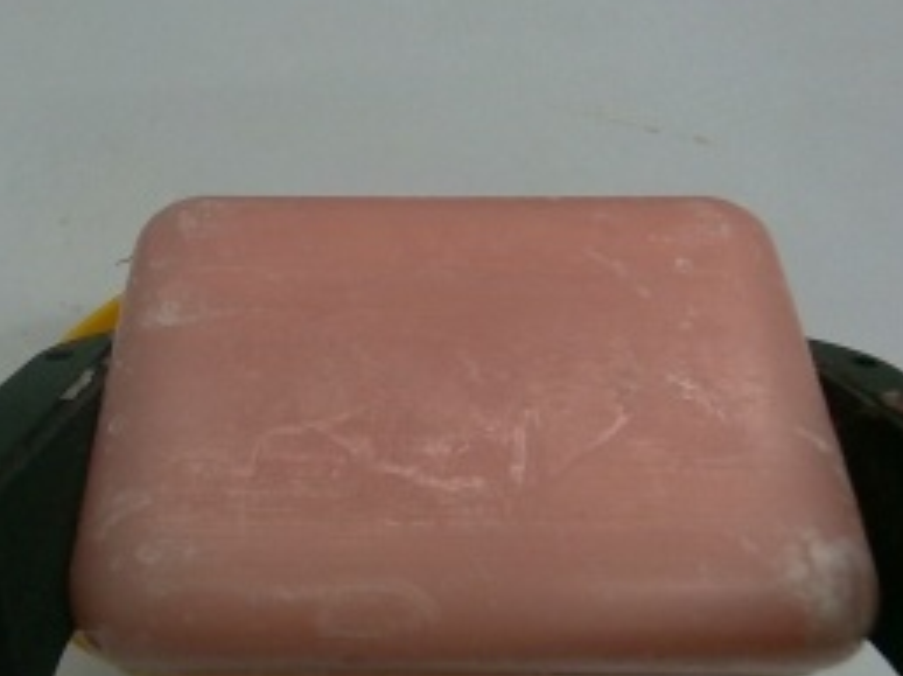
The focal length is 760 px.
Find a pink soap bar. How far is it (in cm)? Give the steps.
Location: (467, 457)
Endpoints: (99, 439), (834, 439)
Apparent size = 834 - 99 = 735 px
Real size ~ 7.0 cm
Distance from the camera = focal length * real size / apparent size = 760 * 7.0 / 735 = 7.2 cm
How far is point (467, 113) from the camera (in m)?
0.215
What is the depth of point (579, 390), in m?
0.073
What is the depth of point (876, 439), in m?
0.075
